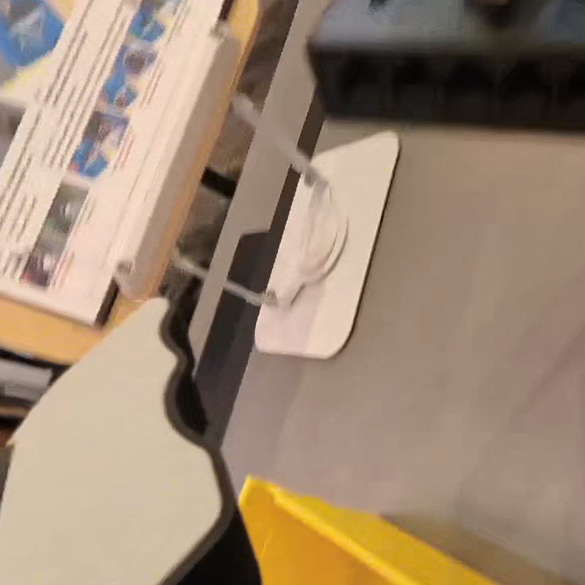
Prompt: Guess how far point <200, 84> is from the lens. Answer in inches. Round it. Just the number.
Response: 18

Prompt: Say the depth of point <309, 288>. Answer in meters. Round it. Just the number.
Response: 0.57

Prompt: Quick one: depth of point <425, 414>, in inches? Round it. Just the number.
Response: 15

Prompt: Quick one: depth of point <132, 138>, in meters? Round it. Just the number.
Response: 0.47

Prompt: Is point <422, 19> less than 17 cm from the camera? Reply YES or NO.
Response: YES

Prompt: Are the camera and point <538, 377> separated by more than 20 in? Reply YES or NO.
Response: NO

